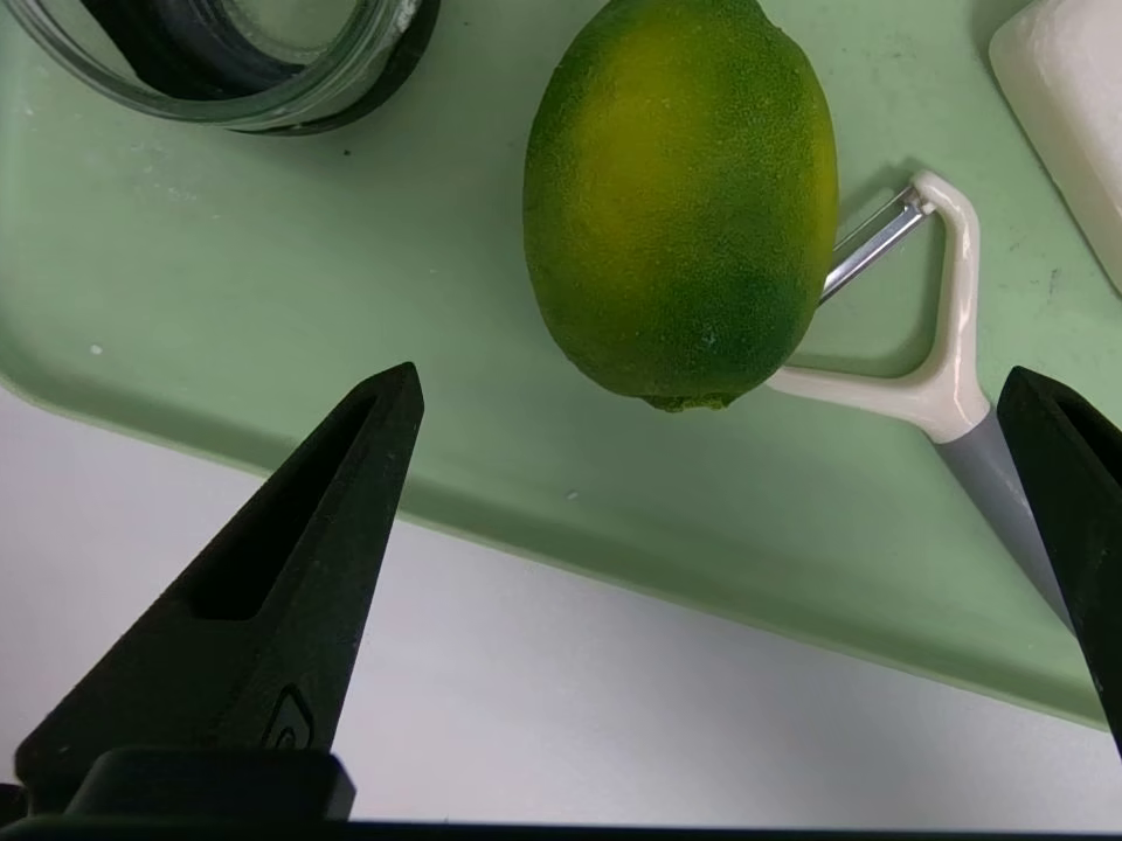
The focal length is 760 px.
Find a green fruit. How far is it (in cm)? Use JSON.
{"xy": [679, 194], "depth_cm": 13.2}
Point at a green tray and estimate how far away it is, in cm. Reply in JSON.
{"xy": [192, 272], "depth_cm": 19.8}
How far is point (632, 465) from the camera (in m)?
0.211
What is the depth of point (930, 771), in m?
0.241
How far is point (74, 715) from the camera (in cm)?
6.3
